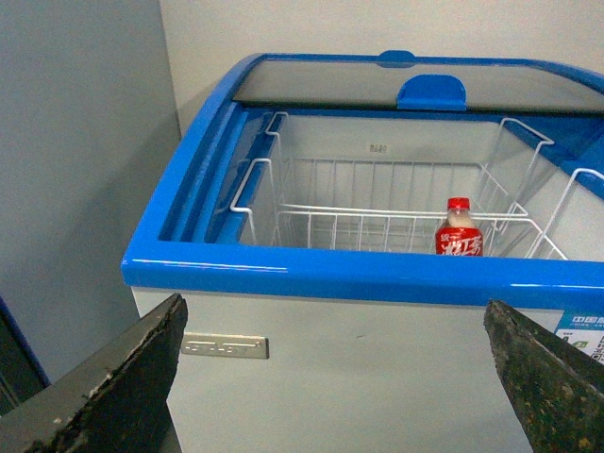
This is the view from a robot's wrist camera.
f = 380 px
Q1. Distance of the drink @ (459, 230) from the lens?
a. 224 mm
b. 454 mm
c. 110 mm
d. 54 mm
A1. b.

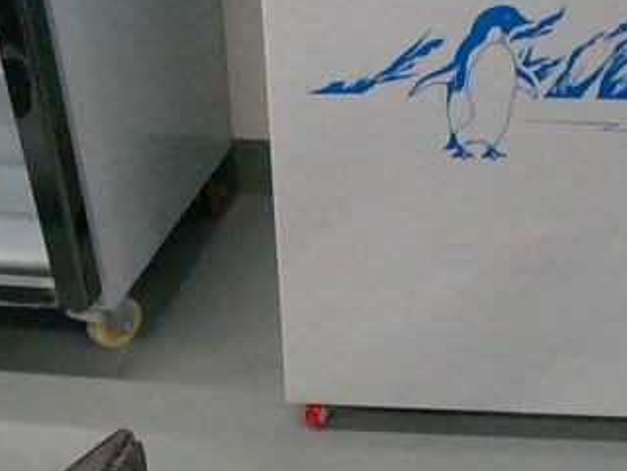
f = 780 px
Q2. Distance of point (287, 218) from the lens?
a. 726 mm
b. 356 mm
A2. a.

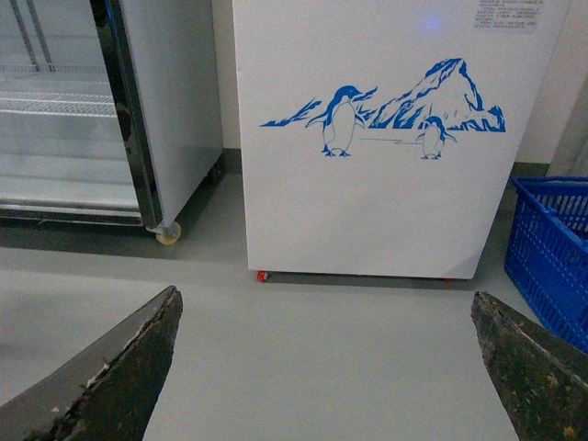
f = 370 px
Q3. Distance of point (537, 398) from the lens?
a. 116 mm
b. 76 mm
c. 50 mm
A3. b.

